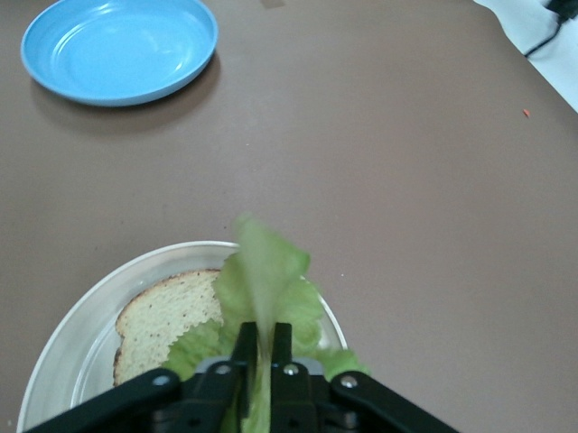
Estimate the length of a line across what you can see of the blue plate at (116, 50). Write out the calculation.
True span ≈ 19.1 cm
Edges: (21, 53), (213, 53)
Span in pixels = 213 − 21 = 192 px
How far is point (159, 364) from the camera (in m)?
0.226
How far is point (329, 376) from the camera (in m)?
0.167
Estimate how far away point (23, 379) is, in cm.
23.3
